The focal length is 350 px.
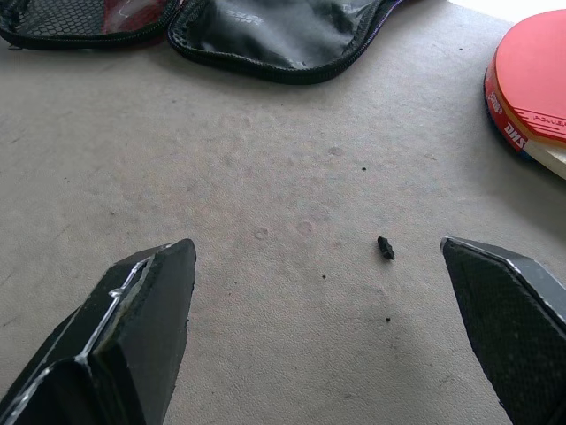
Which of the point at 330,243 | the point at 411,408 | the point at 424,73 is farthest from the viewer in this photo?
the point at 424,73

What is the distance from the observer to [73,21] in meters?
0.21

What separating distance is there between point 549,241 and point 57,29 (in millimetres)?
275

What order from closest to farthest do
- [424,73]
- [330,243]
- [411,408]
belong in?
1. [411,408]
2. [330,243]
3. [424,73]

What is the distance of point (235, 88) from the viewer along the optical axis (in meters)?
0.18

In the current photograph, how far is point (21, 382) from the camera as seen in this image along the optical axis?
2.15 inches

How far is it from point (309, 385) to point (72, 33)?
0.23 metres

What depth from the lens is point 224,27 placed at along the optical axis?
194 mm

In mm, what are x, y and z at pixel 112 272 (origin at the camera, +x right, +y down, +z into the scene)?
(-34, 12, 72)

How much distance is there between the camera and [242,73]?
188 millimetres

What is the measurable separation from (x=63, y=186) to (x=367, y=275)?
0.426 feet

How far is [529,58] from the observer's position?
0.563 ft

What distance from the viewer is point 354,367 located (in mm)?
107

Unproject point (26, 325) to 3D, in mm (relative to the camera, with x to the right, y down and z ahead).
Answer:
(-81, 36, 112)

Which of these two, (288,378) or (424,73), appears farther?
(424,73)

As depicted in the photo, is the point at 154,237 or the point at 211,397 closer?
the point at 211,397

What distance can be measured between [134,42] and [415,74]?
162mm

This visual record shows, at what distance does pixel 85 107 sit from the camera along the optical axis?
0.18 metres

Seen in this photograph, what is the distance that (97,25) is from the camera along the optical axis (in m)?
0.21

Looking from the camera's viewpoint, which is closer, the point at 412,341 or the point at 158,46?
the point at 412,341

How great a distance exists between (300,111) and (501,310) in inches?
5.02

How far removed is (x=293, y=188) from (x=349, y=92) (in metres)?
0.07

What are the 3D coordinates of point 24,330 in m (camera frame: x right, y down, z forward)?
(-0.081, 0.038, 0.111)
